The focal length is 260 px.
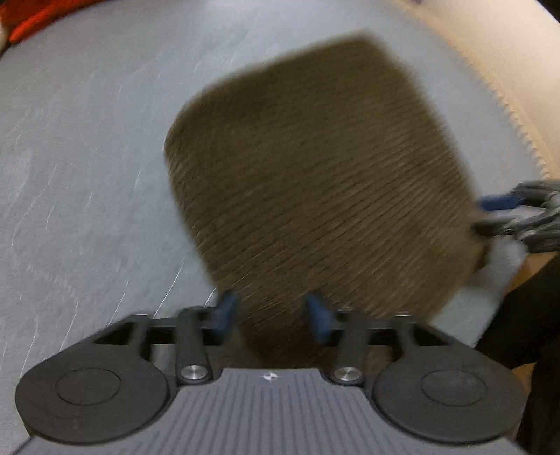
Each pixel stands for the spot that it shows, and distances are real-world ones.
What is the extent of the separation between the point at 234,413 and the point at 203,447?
0.46 inches

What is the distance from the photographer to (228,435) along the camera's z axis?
41 millimetres

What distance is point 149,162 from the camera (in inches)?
7.09

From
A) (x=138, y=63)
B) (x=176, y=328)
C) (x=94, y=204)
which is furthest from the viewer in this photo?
(x=138, y=63)

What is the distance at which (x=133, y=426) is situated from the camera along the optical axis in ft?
0.126

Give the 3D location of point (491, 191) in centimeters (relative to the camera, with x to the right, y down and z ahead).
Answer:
(31.6, -6.1, 27.7)

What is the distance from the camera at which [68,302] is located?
0.129 metres

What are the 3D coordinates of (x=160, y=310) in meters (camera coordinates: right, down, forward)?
(-0.069, 0.046, 0.145)

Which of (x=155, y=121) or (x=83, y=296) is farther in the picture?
(x=155, y=121)

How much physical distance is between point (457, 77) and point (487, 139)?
0.261 metres

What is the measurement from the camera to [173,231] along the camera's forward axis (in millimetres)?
165

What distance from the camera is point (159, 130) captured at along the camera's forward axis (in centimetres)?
19.4

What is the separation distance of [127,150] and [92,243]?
81 mm

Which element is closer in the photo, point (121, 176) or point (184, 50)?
point (121, 176)

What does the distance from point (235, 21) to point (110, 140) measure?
0.957 ft

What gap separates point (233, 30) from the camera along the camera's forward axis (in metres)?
0.290

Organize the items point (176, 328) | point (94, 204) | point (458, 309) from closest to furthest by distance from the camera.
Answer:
point (176, 328) → point (94, 204) → point (458, 309)

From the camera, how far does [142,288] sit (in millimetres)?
147

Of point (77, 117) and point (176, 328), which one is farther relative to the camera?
point (77, 117)

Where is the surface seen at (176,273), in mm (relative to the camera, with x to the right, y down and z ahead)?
(-61, 25, 155)

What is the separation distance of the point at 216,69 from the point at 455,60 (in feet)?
2.729

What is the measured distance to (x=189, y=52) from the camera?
0.815 ft

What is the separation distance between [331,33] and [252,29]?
15.1cm
